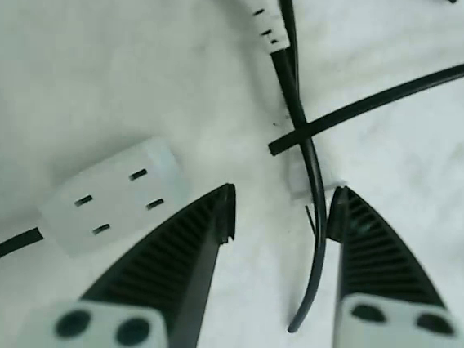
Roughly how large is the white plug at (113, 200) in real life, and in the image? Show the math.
True span ≈ 6.1 cm
Endpoints: (44, 235), (179, 168)
Span in pixels = √((179 − 44)² + (235 − 168)²) = 151 px
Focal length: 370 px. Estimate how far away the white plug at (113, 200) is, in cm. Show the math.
Distance from the camera = focal length × true span / span in pixels = 370 × 6.1 / 151 = 14.9 cm
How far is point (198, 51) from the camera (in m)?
0.140
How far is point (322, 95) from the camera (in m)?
0.149
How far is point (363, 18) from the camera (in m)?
0.144
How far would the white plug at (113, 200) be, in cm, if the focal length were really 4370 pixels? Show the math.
Distance from the camera = focal length × true span / span in pixels = 4370 × 6.1 / 151 = 176.5 cm
